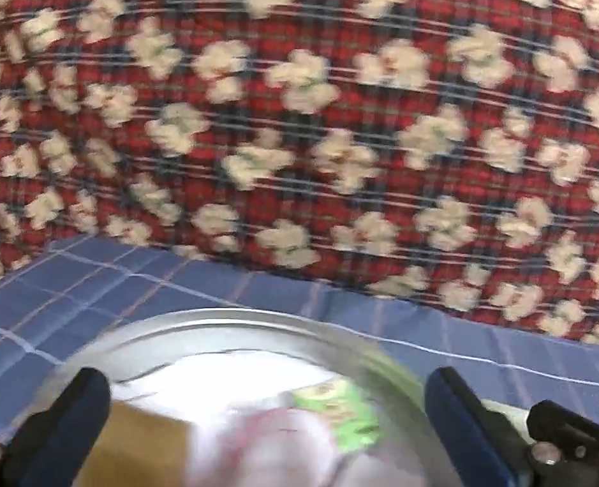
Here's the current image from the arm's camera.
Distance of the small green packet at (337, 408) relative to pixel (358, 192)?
Roughly 0.263 m
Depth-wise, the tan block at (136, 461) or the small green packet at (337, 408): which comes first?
The tan block
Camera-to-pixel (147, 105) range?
Roughly 0.442 m
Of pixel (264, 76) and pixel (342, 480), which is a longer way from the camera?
Pixel (264, 76)
